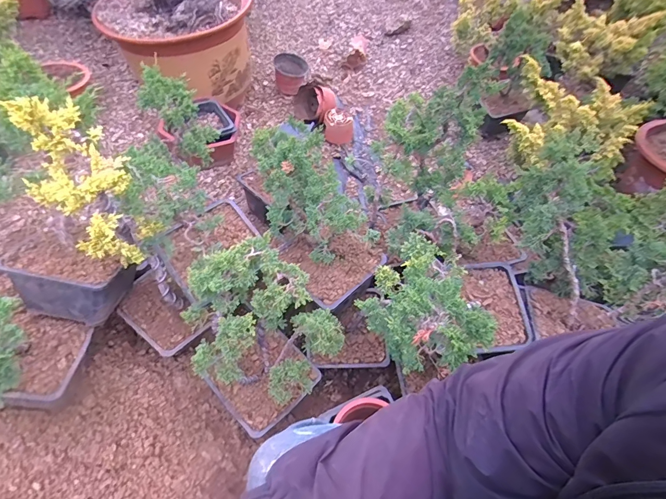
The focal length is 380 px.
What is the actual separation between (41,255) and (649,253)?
1.044 metres

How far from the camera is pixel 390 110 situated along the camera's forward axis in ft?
2.472

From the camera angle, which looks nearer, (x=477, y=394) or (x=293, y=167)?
(x=477, y=394)

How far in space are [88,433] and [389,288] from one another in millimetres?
587

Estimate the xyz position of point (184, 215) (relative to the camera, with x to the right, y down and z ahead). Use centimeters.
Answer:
(-26.8, -6.1, 68.2)

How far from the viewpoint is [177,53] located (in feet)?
3.817

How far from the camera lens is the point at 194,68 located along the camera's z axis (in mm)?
1196

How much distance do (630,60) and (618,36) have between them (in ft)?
0.637

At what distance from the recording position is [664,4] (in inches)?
70.03

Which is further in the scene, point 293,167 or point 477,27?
point 477,27

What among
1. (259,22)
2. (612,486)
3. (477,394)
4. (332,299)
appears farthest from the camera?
(259,22)

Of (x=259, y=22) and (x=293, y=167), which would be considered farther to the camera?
(x=259, y=22)

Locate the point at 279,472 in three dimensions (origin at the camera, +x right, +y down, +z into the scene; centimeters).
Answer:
(-4.6, 19.3, 32.5)

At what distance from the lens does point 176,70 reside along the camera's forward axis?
3.953 ft

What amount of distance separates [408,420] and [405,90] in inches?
60.35

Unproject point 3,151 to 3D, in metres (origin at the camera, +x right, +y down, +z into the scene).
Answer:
(-0.536, -0.160, 0.614)

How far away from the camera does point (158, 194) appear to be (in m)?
0.573

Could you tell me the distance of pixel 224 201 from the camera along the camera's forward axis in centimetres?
77.7

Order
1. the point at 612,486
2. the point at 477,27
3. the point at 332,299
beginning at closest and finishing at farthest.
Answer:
the point at 612,486
the point at 332,299
the point at 477,27

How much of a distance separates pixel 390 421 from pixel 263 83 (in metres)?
1.534

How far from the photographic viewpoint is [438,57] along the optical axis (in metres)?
1.770

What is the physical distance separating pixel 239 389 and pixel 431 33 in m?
1.915

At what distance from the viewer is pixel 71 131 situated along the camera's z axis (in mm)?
444
